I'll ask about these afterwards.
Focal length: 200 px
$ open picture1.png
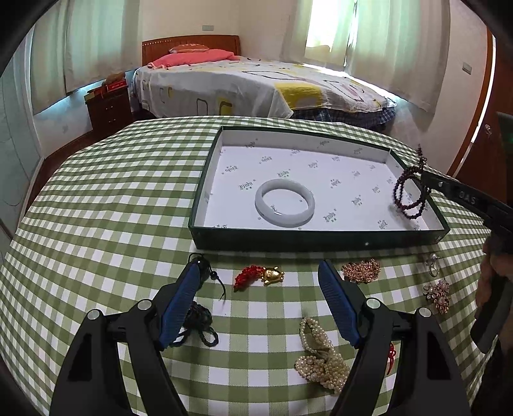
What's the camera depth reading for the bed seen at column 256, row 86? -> Roughly 50.2 cm
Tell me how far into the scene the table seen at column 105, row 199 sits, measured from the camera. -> Roughly 21.2 cm
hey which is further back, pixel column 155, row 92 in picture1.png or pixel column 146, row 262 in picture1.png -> Pixel column 155, row 92 in picture1.png
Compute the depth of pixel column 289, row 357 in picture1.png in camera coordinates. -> Roughly 11.8 cm
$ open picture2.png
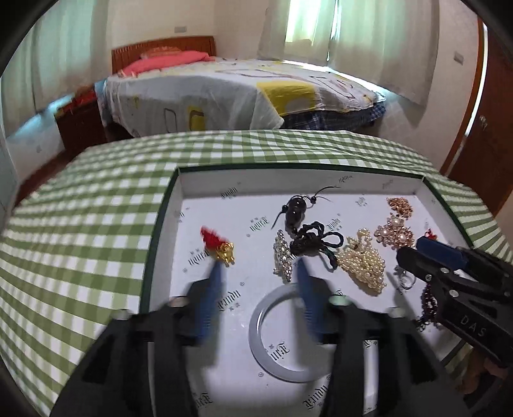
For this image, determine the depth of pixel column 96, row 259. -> Roughly 13.0 cm
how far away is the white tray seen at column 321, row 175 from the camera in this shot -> Roughly 19.5 cm
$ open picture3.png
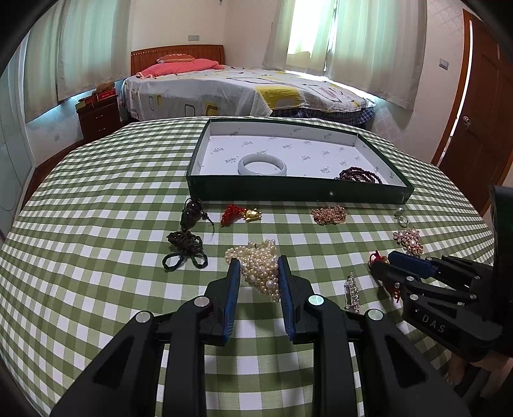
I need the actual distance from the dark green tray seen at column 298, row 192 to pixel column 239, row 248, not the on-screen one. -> Roughly 11.8 cm
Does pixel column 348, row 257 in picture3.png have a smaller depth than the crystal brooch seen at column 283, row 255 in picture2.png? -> Nope
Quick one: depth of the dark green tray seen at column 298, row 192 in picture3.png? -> Roughly 22.6 cm
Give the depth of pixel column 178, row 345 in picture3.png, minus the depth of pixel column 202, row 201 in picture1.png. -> -14.4 cm
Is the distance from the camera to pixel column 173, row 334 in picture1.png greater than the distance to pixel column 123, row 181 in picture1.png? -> Nope
